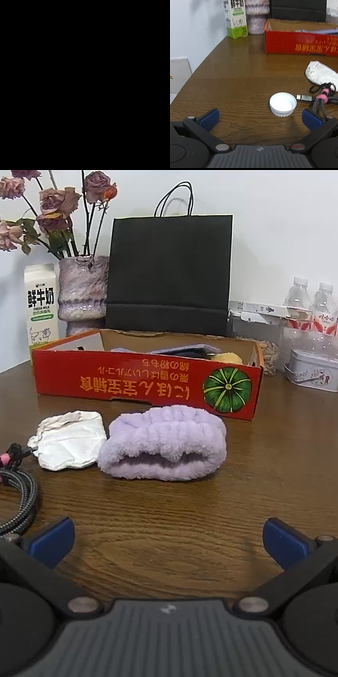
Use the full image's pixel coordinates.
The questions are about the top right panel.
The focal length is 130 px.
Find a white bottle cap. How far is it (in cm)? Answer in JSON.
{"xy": [283, 104], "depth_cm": 18.6}
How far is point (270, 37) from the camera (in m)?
0.347
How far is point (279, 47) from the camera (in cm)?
36.2
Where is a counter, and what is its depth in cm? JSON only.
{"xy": [235, 80], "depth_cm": 27.4}
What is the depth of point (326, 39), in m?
0.326
